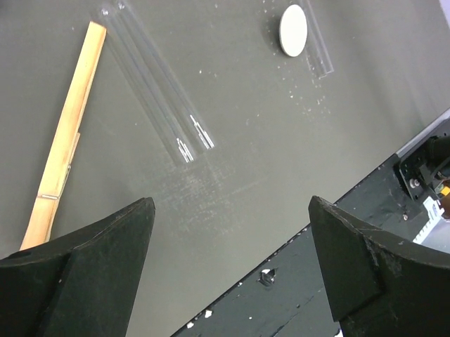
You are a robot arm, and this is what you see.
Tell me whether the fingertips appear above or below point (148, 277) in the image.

above

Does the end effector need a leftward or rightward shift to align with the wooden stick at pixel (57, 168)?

left

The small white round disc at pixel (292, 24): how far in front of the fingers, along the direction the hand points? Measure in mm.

239 millimeters

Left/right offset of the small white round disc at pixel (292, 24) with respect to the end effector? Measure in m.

right: 0.068 meters

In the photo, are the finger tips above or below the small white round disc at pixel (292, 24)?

below

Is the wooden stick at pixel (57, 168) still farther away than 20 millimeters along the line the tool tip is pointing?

yes

